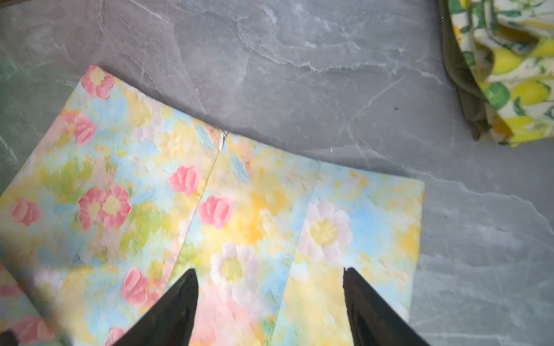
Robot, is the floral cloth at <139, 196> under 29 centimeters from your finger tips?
yep

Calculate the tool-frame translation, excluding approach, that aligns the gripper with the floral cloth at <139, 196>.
left by 14.6 centimeters; down by 3.3 centimeters

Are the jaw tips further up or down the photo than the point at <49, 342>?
up

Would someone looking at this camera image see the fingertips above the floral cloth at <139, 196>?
nope

